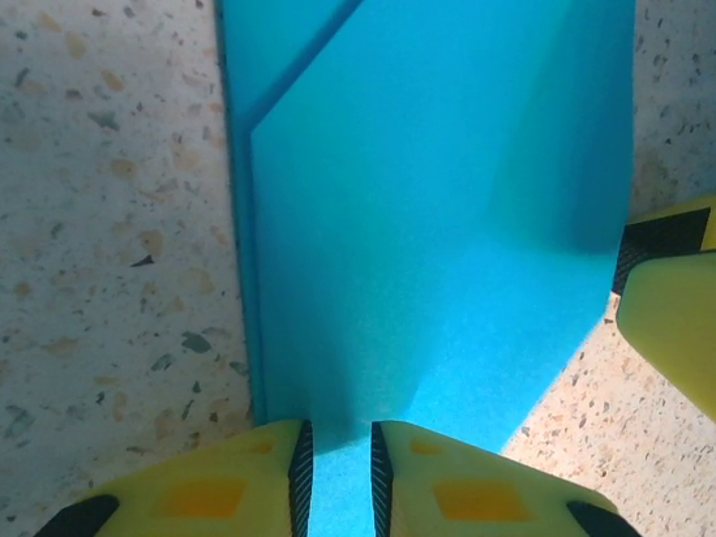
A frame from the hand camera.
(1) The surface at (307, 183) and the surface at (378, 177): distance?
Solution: The Euclidean distance from the surface at (307, 183) to the surface at (378, 177) measures 14 millimetres.
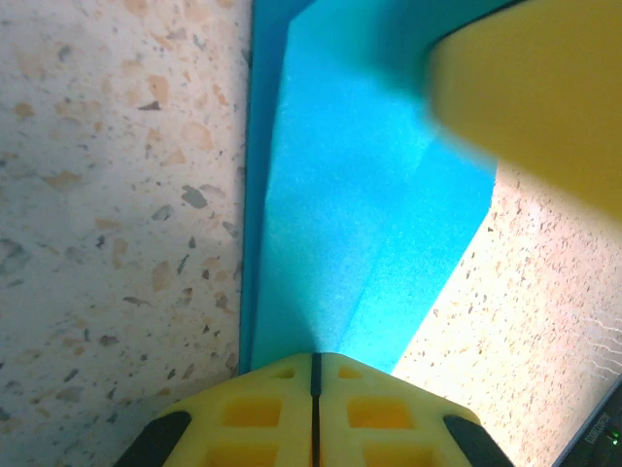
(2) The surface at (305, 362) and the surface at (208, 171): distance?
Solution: The Euclidean distance from the surface at (305, 362) to the surface at (208, 171) measures 45 millimetres.
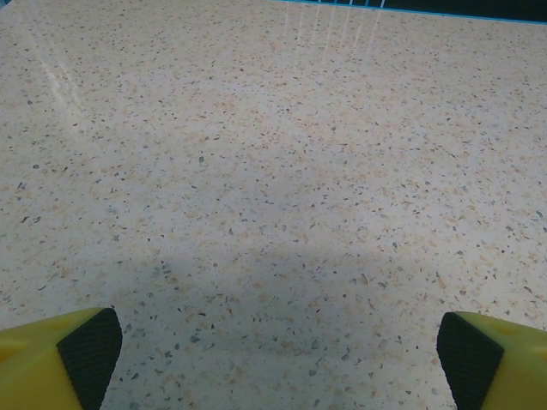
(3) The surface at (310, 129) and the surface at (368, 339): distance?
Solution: The Euclidean distance from the surface at (310, 129) to the surface at (368, 339) measures 145 millimetres.
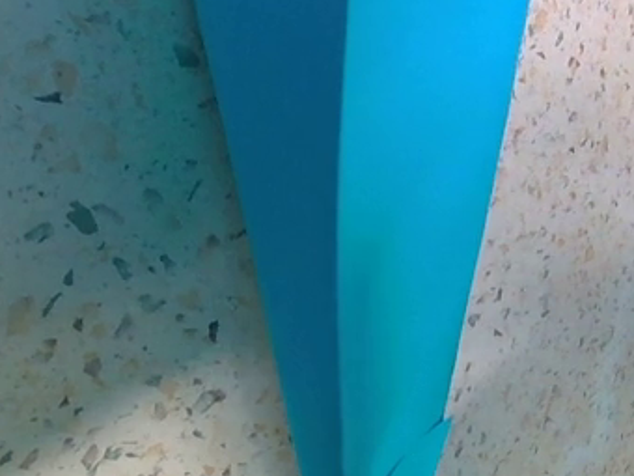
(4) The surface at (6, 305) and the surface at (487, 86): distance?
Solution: The Euclidean distance from the surface at (6, 305) to the surface at (487, 86) measures 94 millimetres.
